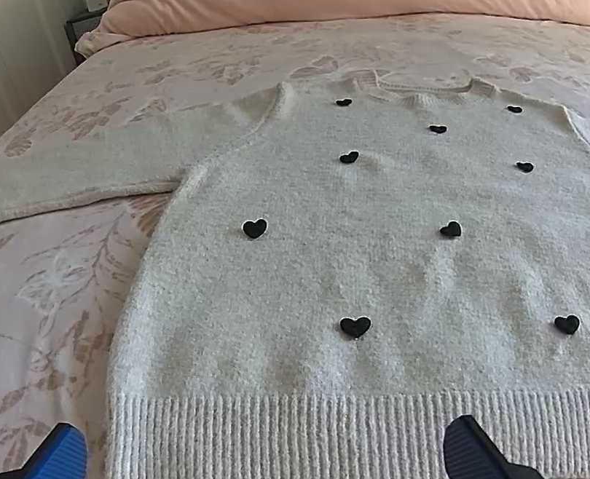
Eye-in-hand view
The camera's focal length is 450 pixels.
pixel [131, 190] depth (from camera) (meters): 0.44
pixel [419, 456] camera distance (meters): 0.22
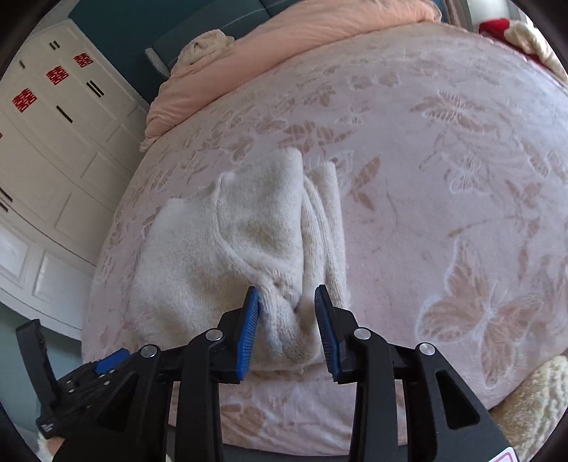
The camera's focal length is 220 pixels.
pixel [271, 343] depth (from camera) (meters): 0.14
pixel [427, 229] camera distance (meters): 0.18
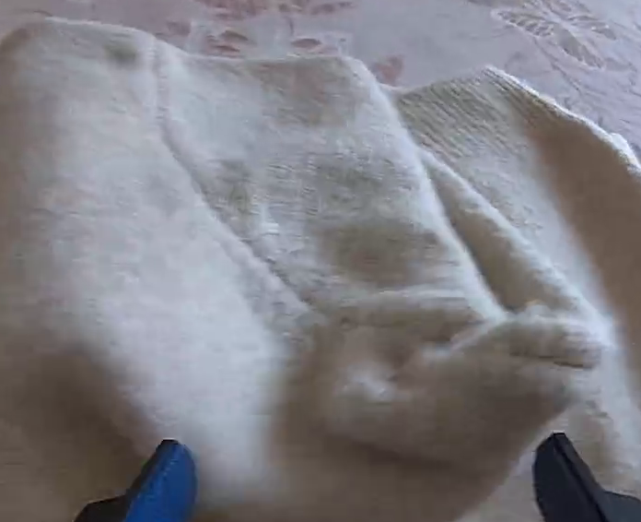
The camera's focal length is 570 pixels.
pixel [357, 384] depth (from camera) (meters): 0.15
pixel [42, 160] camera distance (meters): 0.16
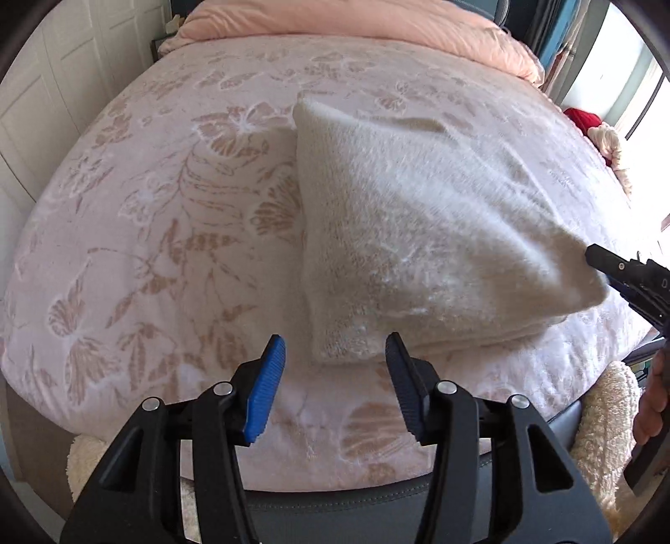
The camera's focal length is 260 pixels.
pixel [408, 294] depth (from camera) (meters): 0.14
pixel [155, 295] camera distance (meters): 0.17
